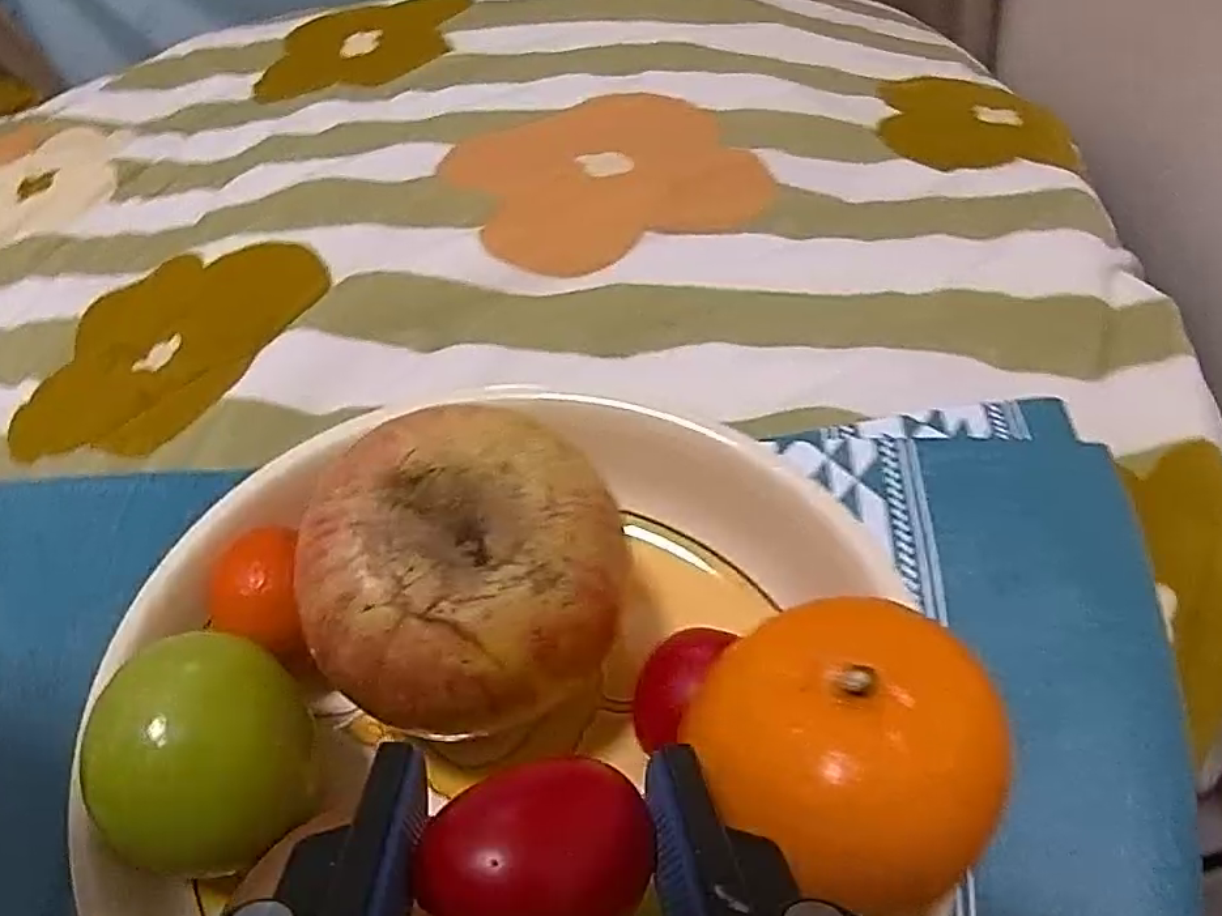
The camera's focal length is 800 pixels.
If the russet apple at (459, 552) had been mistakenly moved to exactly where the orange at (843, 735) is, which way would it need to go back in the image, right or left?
Left.

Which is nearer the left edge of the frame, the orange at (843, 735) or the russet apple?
The russet apple.

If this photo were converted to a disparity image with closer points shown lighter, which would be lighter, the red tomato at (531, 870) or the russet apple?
The red tomato.

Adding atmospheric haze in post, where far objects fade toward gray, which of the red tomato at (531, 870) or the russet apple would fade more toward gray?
The russet apple.

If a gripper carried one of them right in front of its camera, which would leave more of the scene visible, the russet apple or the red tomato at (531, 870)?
The red tomato.

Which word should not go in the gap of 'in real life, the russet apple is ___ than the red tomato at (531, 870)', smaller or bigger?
Smaller.

